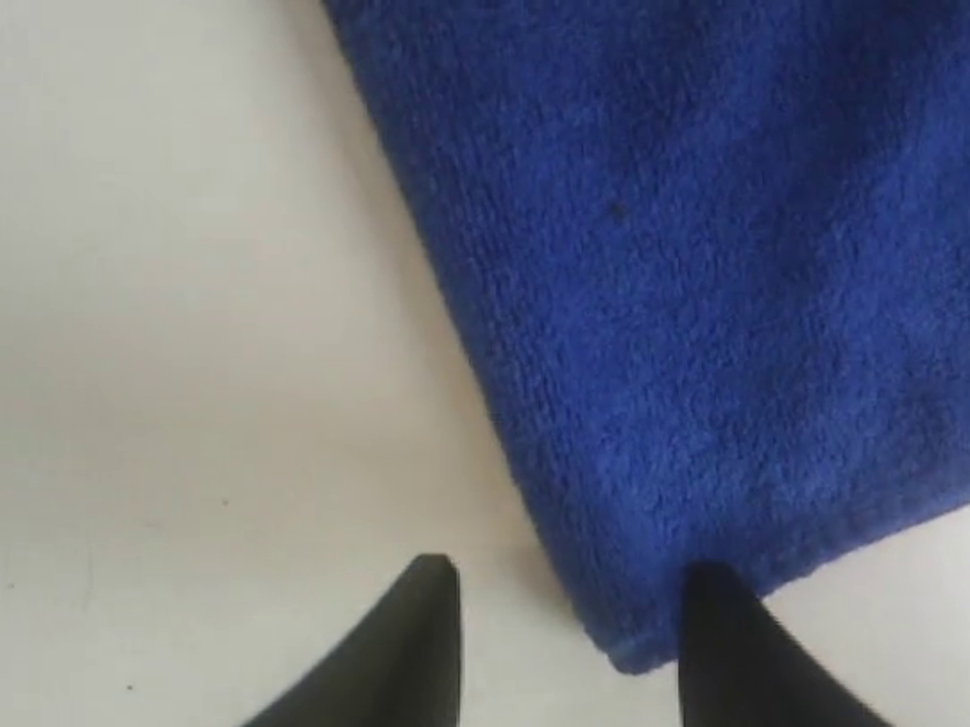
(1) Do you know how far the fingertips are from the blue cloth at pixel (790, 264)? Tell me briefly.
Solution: The distance from the fingertips to the blue cloth at pixel (790, 264) is 63 millimeters.
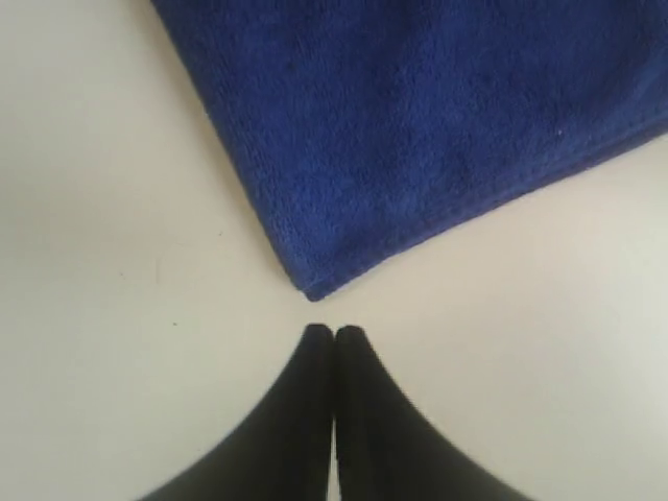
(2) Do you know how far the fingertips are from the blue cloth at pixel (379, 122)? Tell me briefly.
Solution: The distance from the fingertips to the blue cloth at pixel (379, 122) is 77 millimeters.
